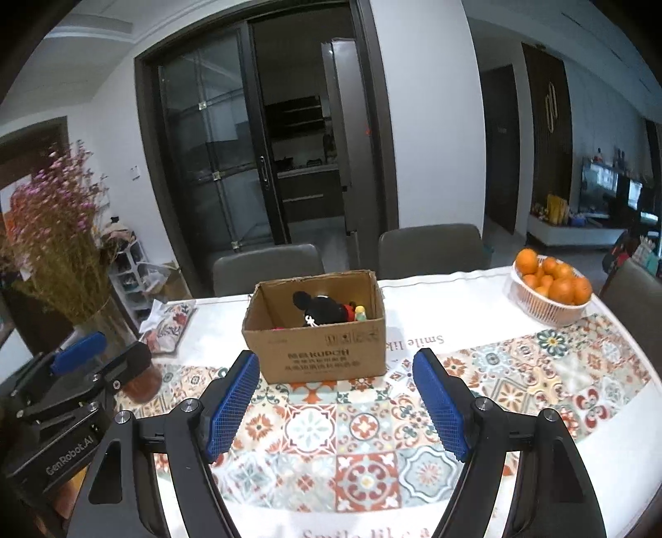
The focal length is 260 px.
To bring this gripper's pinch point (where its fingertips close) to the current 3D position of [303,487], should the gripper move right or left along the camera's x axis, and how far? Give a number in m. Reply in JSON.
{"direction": "left", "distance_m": 0.047}

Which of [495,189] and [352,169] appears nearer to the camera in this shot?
[352,169]

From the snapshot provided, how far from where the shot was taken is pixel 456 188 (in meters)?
1.330

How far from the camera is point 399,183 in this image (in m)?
1.341

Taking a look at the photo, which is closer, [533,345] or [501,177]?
[533,345]

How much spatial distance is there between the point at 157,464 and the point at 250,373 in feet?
1.522

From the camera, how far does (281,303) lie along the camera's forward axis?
529 millimetres

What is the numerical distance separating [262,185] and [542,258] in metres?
1.470

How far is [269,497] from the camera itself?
0.901 feet

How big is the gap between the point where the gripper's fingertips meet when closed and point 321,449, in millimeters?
312

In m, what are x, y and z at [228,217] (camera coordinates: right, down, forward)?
(-0.726, -0.457, 1.589)

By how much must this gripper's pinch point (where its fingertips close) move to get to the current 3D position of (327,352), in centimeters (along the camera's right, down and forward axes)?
(-1.3, 7.4, 28.0)

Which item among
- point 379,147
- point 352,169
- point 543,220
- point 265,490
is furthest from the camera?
point 543,220

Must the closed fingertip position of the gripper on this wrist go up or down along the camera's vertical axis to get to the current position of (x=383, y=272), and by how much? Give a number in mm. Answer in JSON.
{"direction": "up", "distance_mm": 76}

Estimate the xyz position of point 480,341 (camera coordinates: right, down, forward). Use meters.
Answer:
(0.316, 0.122, 0.479)

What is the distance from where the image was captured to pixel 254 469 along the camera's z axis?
317mm

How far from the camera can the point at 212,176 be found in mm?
1422

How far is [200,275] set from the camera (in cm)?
182.8

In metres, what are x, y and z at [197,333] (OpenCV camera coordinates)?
(-0.386, 0.136, 0.632)

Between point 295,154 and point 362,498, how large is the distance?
12.318 ft

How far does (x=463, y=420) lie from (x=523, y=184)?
3085mm

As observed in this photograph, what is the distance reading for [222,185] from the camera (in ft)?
4.795

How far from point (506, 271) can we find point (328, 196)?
2.903 meters

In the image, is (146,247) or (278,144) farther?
(278,144)

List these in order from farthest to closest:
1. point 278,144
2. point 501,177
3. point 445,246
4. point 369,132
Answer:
1. point 278,144
2. point 501,177
3. point 369,132
4. point 445,246

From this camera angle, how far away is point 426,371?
99 millimetres

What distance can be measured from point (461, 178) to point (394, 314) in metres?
1.161
